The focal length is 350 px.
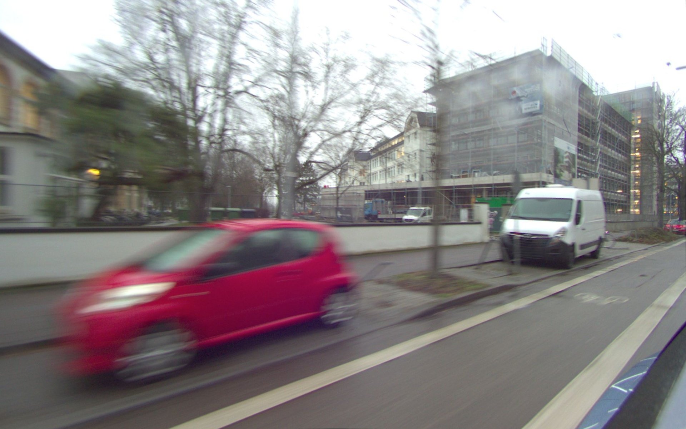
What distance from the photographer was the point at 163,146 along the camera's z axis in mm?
11146

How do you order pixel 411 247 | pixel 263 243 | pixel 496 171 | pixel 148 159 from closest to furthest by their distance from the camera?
pixel 263 243 < pixel 148 159 < pixel 411 247 < pixel 496 171

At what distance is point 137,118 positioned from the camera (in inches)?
466

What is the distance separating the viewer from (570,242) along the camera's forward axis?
10.1 metres

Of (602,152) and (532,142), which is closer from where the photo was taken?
(532,142)

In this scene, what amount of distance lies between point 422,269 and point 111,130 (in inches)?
381

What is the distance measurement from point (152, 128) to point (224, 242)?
430 inches

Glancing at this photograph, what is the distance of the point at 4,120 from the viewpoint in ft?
48.0

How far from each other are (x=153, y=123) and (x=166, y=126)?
45 centimetres

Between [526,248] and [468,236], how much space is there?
5.40m

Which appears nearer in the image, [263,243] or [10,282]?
[263,243]

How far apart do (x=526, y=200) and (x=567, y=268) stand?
3118 mm

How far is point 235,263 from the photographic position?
5259 mm

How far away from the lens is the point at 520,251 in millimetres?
10653

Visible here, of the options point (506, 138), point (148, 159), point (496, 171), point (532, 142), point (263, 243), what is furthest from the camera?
point (506, 138)

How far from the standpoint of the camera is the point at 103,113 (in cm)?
1092

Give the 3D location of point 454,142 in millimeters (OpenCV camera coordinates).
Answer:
(16580, -9405, 50644)

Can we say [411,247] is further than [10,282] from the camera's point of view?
Yes

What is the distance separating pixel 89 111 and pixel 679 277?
1602cm

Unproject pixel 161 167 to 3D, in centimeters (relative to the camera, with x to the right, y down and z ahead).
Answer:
(-501, -116, 1005)

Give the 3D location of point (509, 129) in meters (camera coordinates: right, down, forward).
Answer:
(22.04, -9.96, 45.63)

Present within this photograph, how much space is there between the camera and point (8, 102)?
1502 centimetres

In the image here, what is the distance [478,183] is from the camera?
49.7 meters
